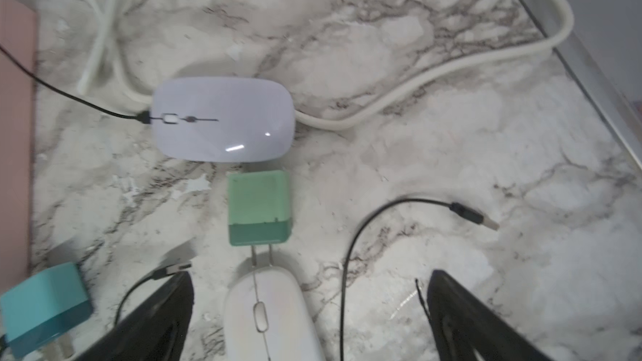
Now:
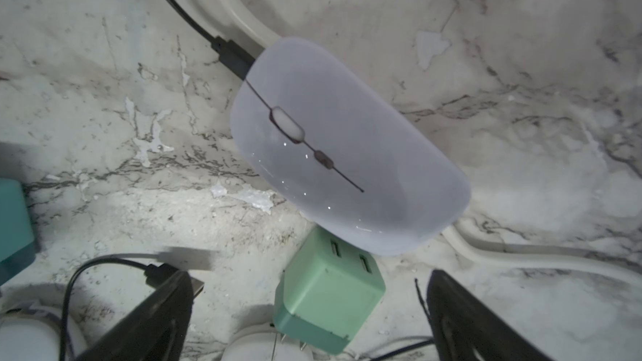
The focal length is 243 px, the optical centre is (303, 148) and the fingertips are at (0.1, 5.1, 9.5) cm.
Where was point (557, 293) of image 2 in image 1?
[434, 110]
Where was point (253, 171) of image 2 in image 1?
[188, 170]
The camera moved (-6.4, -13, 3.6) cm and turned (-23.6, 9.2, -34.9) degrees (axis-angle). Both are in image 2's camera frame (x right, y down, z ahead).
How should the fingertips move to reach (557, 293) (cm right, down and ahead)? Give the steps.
In image 1: (434, 110)
Lens distortion: small
Corrected for the turn = (434, 110) rotated by (23.6, -9.2, 34.9) degrees = (425, 86)
Parallax in y = 86 - 293 = -207 px
Pixels from centre = 86 - 148 = -62 px
Depth = (focal length · move down - pixels from centre · move ahead) / parallax = (243 · (-13) - (-62) · 3.6) / (-207) = (-3159 - (-223.2)) / (-207) = -2935.8 / (-207) = 14.2 cm
Right of the camera ≈ 14.9 cm
Down from the camera ≈ 7.9 cm
From the fingertips = (right, down, depth) - fingertips = (14.9, 7.9, 14.2) - (0.1, 5.1, 9.5) = (14.8, 2.8, 4.7) cm
Would closing now pinch that exact spot? no
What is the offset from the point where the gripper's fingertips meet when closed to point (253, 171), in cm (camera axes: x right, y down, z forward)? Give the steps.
In image 1: (188, 170)
Lens distortion: small
Corrected for the turn = (188, 170) rotated by (23.6, -9.2, 34.9) degrees = (164, -32)
Parallax in y = -32 - 171 = -203 px
Pixels from centre = -32 - 148 = -180 px
Depth = (focal length · move down - pixels from centre · move ahead) / parallax = (243 · (-13) - (-180) · 3.6) / (-203) = (-3159 - (-648)) / (-203) = -2511 / (-203) = 12.4 cm
Right of the camera = (x - centre x) · depth / focal length = (253 - 303) · 12.4 / 243 = -2.6 cm
Down from the camera = (y - centre y) · depth / focal length = (171 - 148) · 12.4 / 243 = 1.2 cm
From the fingertips = (right, down, depth) - fingertips = (-2.6, 1.2, 12.4) - (0.1, 5.1, 9.5) = (-2.7, -3.9, 2.9) cm
Would closing now pinch that exact spot? no
